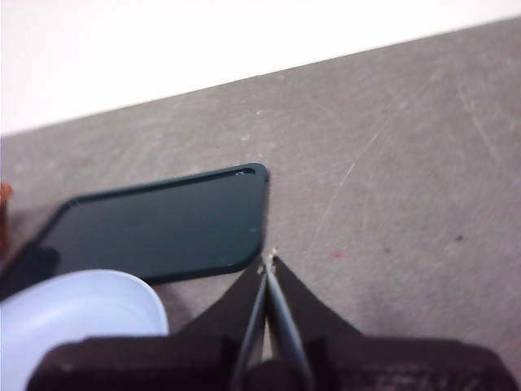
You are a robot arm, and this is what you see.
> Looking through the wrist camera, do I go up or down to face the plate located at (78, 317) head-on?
Down
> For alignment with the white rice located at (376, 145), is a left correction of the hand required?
I can't spot any white rice.
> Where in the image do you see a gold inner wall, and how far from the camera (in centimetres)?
There isn't a gold inner wall in this view.
